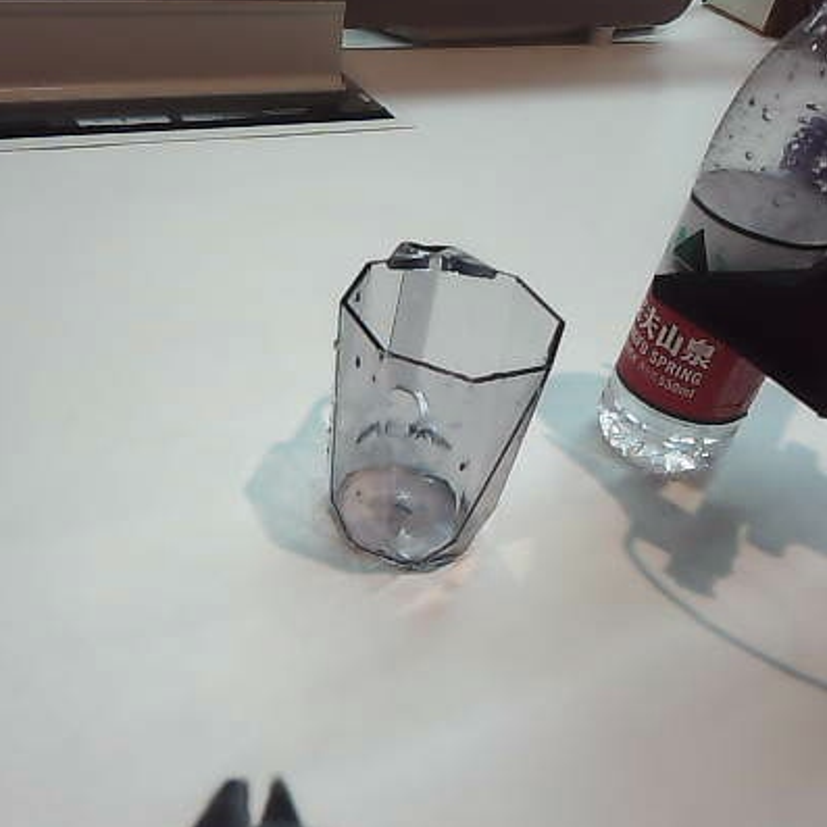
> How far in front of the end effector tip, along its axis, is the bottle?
27.8 cm.
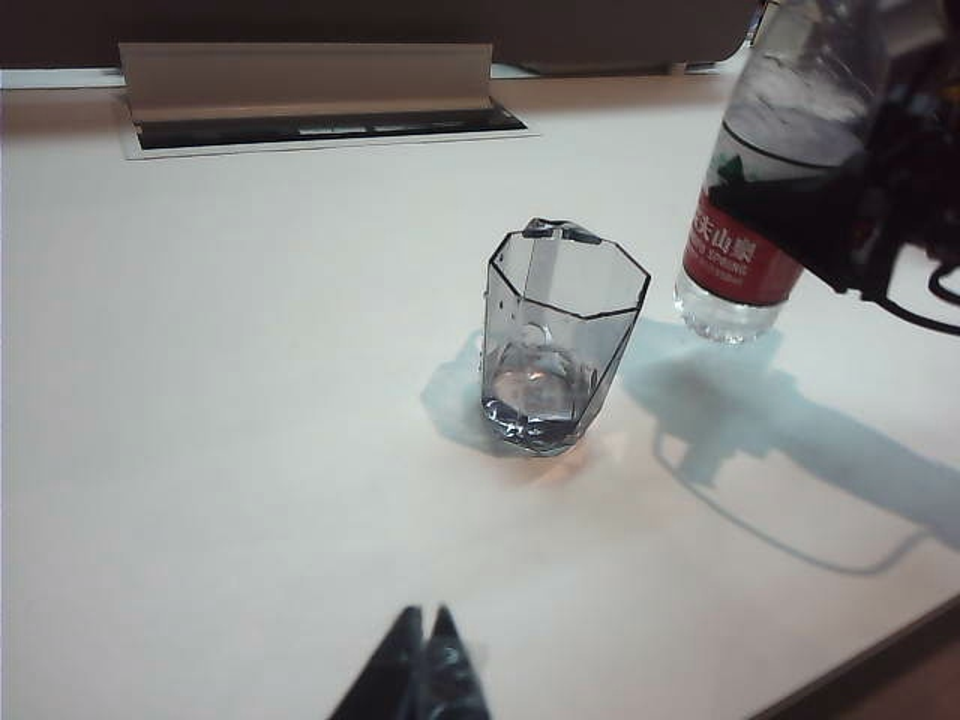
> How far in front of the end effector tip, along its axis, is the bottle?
27.3 cm.
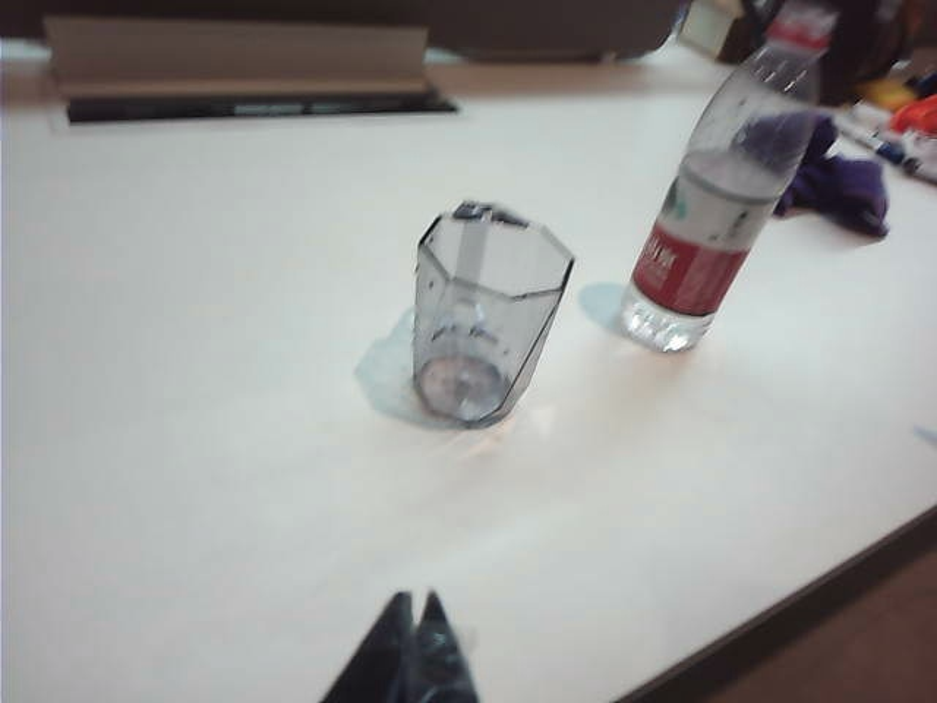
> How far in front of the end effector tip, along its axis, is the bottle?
32.5 cm.
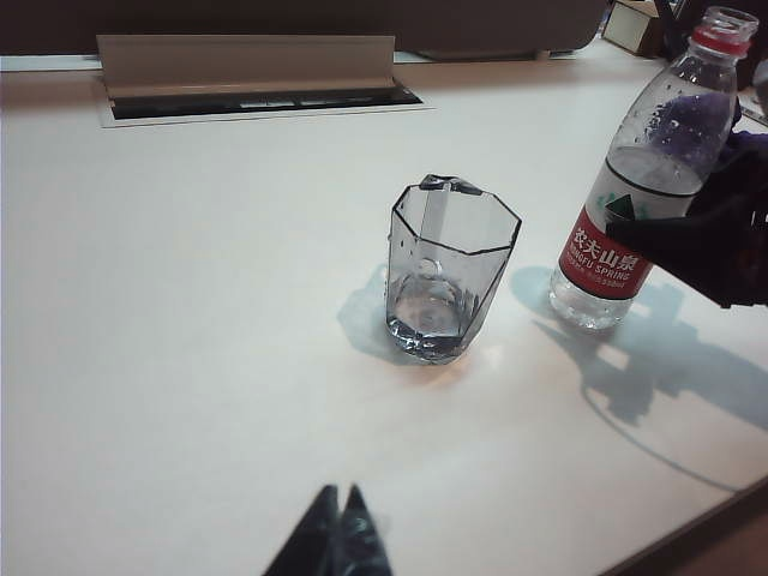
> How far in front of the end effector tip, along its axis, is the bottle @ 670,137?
27.1 cm.
